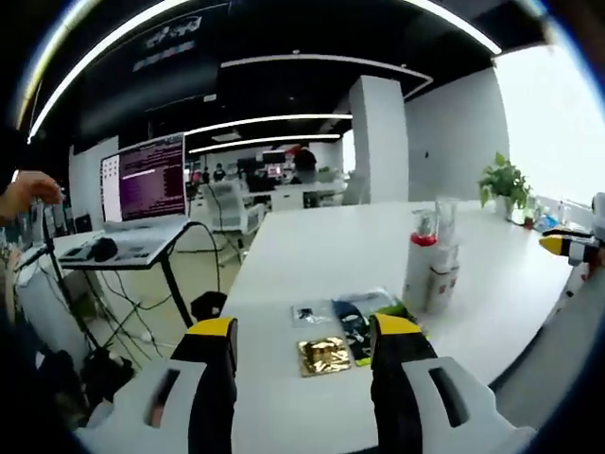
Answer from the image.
**Guess how far the lit monitor at (146, 180) is from the lens.**
16.4 inches

**How far from the camera would you say the gold sachet at (324, 355) is?**
8.9 inches

**Range to the white table at (312, 246)?**
24.5 inches

**Checking: how far is the point at (207, 147) from my camera right now?**
169.9 inches

**Compared with the point at (451, 155), is the point at (450, 284) closer to the camera? Reply YES or NO.**
YES

**Which lies at the greater depth: the point at (451, 241) or the point at (461, 154)?**
the point at (461, 154)

**Estimate the distance from the camera to the point at (221, 287).**
69.3 inches

**From the viewpoint of this shot, is the point at (262, 283) under 8 inches away? Reply YES or NO.**
NO

